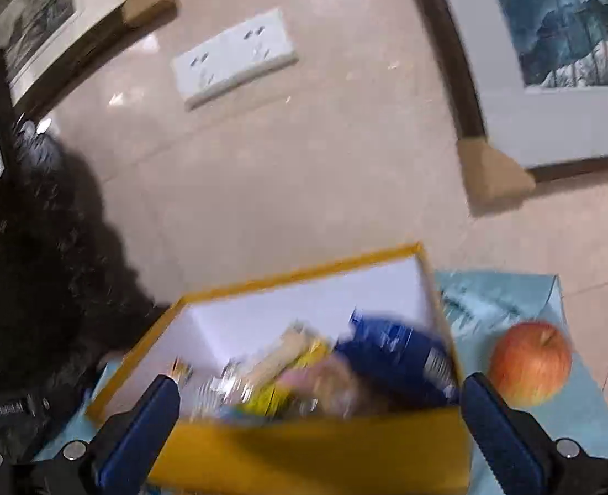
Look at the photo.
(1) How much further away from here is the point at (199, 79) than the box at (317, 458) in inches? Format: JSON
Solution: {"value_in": 9.5}
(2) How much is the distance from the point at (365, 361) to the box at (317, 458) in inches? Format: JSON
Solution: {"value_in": 2.9}
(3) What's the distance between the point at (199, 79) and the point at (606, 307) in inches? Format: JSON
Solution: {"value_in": 30.3}
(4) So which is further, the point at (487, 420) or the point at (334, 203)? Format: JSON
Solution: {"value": "point at (334, 203)"}
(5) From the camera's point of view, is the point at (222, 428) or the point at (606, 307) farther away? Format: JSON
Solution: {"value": "point at (606, 307)"}
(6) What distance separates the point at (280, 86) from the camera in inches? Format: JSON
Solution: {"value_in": 16.3}
